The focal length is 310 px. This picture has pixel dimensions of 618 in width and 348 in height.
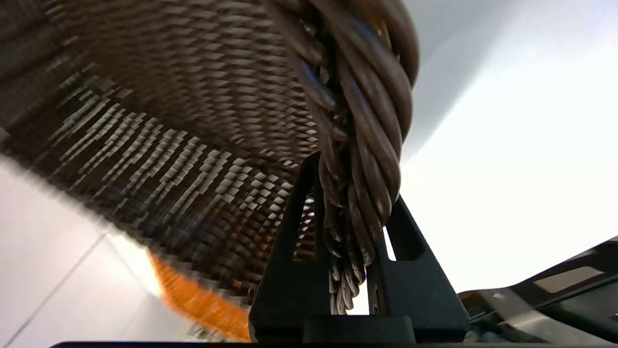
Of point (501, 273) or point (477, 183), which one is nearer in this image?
point (477, 183)

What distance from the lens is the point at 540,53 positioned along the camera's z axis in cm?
21.0

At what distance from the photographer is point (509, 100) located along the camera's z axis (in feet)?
0.78

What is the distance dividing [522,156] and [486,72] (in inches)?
3.50

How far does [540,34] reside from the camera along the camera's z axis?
20.3 centimetres

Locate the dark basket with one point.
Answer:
[203,145]

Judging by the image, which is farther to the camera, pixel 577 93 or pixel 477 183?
pixel 477 183

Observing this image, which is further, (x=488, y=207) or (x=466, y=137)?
(x=488, y=207)

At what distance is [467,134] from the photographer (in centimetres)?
27.1

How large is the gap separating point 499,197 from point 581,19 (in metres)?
0.17

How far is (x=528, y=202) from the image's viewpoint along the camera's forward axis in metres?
0.30

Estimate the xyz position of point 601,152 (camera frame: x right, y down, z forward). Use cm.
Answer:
(22.9, -1.8, 24.3)

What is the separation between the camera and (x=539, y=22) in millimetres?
199

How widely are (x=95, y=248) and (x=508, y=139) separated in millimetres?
759

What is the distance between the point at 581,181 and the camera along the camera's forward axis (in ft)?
0.87

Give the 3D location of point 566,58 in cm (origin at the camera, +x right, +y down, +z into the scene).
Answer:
(17.2, -7.8, 20.7)

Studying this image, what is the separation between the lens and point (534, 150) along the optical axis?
0.26 metres

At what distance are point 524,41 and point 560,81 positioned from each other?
4.1 cm
